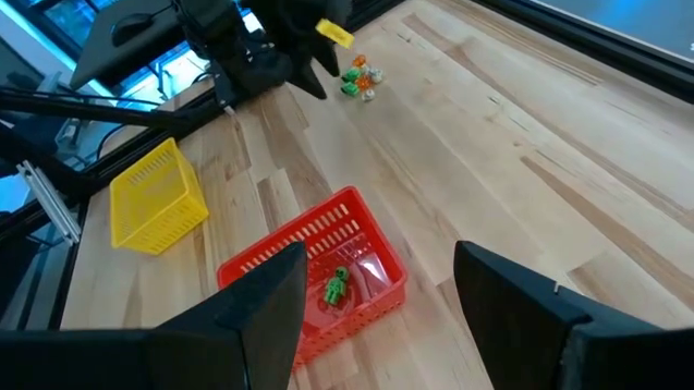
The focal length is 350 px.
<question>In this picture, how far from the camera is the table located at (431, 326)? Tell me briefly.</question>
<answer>The table located at (431, 326) sits about 27.9 cm away.</answer>
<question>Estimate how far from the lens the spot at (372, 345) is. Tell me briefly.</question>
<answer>Maybe 28.8 cm.</answer>
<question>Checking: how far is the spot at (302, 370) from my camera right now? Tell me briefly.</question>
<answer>Its depth is about 30.0 cm.</answer>
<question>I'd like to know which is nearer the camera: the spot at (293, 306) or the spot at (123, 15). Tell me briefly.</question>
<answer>The spot at (293, 306) is closer to the camera.</answer>
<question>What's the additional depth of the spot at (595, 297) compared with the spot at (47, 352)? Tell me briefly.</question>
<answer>21.0 cm, approximately.</answer>
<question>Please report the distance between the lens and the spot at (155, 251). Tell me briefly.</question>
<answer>45.4 cm or so.</answer>
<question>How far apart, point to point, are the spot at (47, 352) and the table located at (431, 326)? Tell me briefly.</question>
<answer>approx 27.7 cm</answer>
